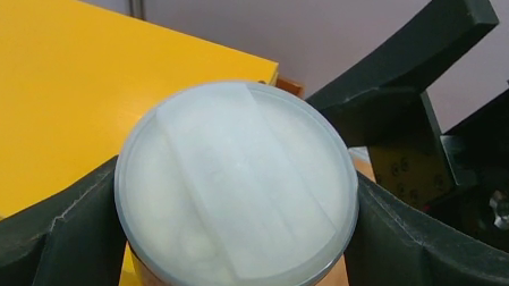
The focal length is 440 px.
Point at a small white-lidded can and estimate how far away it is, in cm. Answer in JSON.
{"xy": [236, 183], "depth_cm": 11.5}
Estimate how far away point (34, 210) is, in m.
0.09
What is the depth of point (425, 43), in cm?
16.2
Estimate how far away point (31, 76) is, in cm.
39.4
